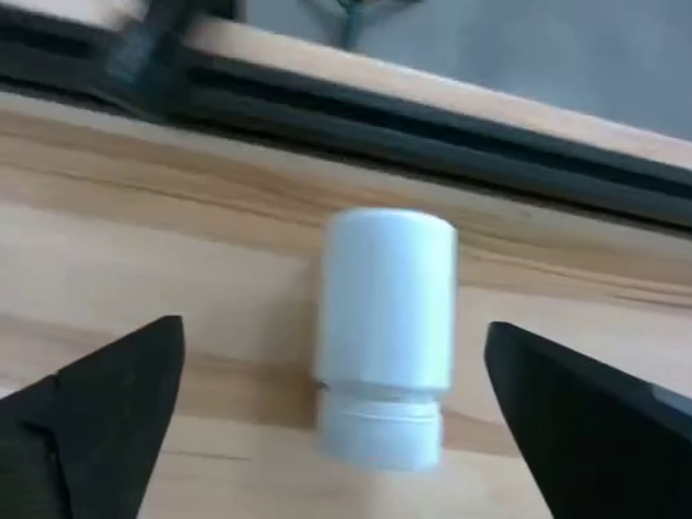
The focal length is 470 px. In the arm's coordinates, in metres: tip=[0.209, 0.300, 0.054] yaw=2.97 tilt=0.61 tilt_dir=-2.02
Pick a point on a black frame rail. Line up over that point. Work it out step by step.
Black frame rail: pixel (129, 71)
Spot straight below the gripper: (314, 351)
Offset right in the image ≈ -0.058 m
Offset up in the image ≈ 0.081 m
Image right, in the arm's axes = (cos(yaw), sin(yaw)) = (cos(2.97), sin(2.97)) = (-0.985, 0.171)
Image up, in the arm's axes = (-sin(yaw), cos(yaw)) = (-0.171, -0.985)
Move = offset right · image right + offset up · image up = -0.058 · (-0.985, 0.171) + 0.081 · (-0.171, -0.985) = (0.043, -0.090) m
New position = tip + move = (0.209, 0.300) + (0.043, -0.090) = (0.252, 0.210) m
Distance to move = √(0.043² + (-0.090)²) = 0.100 m
Lined up already (within 0.02 m)? 0.100 ≥ 0.02, so no
